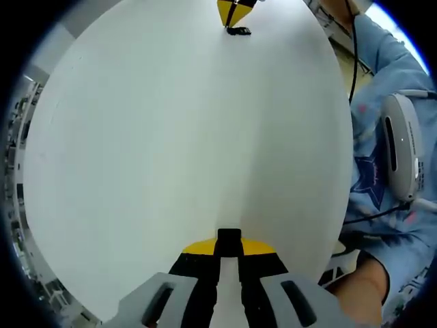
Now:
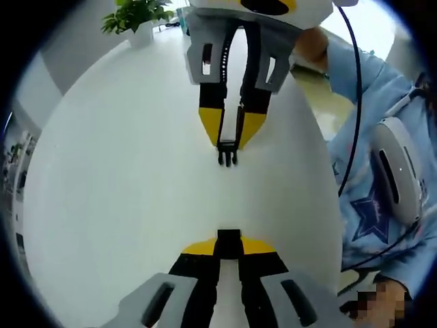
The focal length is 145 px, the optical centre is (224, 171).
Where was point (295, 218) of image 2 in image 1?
[304, 127]
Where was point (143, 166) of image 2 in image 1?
[175, 62]
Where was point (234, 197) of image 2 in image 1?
[255, 92]
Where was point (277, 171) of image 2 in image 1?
[294, 88]
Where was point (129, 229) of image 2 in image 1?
[148, 109]
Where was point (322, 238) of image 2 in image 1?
[326, 158]
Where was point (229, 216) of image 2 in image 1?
[248, 105]
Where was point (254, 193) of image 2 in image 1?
[272, 95]
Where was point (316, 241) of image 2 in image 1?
[320, 158]
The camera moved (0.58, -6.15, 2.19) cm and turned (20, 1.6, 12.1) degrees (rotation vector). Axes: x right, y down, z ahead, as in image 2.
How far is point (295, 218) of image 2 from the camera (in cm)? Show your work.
Same point in image 1: (304, 127)
Lens distortion: too large to triangulate
Estimated depth ~ 12.7 cm
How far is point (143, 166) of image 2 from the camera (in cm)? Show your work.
Same point in image 1: (175, 62)
Lens distortion: too large to triangulate
Estimated depth ~ 14.7 cm
